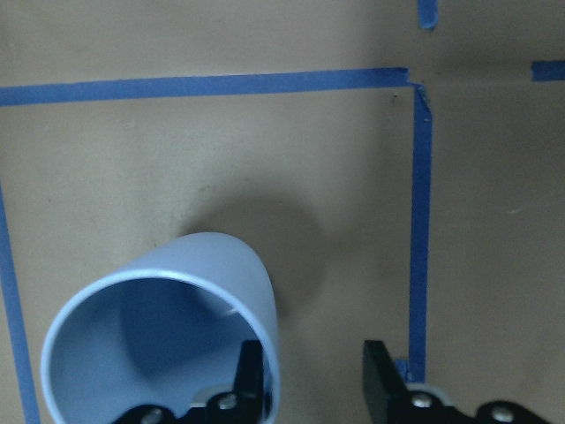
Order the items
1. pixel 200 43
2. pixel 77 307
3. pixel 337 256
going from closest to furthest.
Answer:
pixel 77 307, pixel 200 43, pixel 337 256

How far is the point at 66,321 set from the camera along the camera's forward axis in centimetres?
13.7

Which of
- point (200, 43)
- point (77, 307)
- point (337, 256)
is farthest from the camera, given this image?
point (337, 256)

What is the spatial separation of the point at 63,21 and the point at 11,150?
0.248 ft

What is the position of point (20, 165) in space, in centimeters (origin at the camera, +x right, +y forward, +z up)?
(-14.7, 22.6, 2.5)

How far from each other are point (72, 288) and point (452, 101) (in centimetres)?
23.8

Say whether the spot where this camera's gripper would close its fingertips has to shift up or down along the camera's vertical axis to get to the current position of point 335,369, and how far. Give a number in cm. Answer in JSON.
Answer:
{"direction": "down", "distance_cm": 3.7}

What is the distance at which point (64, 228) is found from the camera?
233mm

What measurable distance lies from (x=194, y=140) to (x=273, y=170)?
46 millimetres

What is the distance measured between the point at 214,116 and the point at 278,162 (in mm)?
42

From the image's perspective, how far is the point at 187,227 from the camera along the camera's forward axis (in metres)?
0.231

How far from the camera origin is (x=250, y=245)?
9.12 inches

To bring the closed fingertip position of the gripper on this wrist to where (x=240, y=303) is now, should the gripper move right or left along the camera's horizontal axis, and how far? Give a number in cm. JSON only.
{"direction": "left", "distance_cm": 2.7}

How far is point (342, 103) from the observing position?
215mm

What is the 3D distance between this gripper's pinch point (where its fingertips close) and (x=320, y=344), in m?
0.085

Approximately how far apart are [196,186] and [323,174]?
2.77 inches

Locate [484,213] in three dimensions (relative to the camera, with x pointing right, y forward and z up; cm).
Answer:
(10.9, 22.5, -0.1)

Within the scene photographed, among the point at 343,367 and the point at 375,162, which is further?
the point at 343,367

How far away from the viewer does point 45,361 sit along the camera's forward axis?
0.437ft

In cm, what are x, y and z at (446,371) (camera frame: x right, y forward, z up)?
(9.6, 24.4, -9.6)

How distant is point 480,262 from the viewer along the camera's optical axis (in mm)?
230

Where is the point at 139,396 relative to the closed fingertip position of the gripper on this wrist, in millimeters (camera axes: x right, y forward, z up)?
(-74, 14, -20)

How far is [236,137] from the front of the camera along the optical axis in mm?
220

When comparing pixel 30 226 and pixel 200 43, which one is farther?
pixel 30 226

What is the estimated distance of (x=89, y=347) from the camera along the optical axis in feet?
0.515

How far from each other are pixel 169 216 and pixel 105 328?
0.076m
